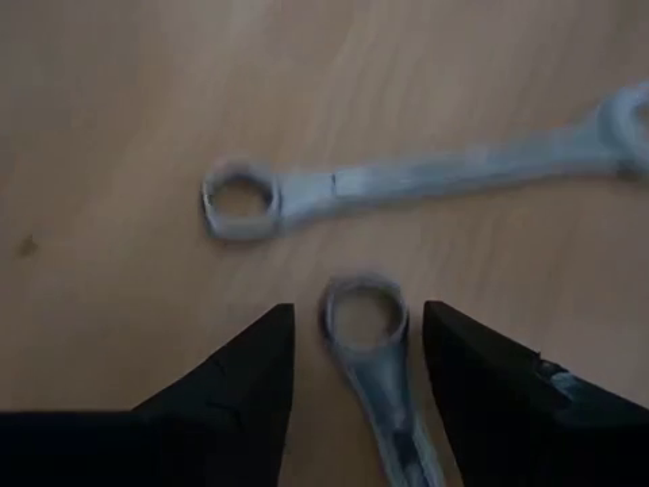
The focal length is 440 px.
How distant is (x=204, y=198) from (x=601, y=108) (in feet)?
0.408

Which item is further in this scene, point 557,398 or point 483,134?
point 483,134

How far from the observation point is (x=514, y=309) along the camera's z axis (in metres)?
0.117

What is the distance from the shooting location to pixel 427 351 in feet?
0.302

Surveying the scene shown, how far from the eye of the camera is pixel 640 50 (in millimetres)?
146

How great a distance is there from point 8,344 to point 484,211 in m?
0.135

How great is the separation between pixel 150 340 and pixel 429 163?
0.092 metres

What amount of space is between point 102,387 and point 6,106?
0.320 ft

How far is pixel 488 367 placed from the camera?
0.238 feet

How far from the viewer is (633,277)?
0.120 metres

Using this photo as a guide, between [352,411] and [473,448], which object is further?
[352,411]

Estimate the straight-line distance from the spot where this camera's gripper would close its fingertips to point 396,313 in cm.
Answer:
1.3

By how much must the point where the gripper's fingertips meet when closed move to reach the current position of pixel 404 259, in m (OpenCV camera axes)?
(0.014, -0.016, 0.012)

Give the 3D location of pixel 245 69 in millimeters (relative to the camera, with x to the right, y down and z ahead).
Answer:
(-26, -57, 143)

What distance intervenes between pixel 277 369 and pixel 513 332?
0.069m

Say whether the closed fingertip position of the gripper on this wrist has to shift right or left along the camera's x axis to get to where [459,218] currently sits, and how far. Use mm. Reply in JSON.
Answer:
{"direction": "right", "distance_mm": 30}

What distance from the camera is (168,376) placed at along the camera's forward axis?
4.36 inches

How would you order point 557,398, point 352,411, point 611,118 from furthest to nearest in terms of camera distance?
point 611,118 > point 352,411 > point 557,398

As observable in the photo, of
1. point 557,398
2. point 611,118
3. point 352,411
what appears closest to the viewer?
point 557,398

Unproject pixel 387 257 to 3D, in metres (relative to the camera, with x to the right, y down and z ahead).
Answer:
(0.017, 0.004, 0.121)

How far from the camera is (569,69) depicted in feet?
0.469

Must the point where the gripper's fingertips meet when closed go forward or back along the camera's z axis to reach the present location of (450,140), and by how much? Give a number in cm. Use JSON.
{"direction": "forward", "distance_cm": 2.4}

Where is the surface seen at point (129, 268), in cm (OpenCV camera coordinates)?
(-5.4, 0.7, 12.0)

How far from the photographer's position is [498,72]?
14.2cm

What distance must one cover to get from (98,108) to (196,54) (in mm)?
36

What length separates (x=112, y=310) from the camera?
116 mm

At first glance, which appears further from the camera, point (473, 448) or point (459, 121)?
point (459, 121)
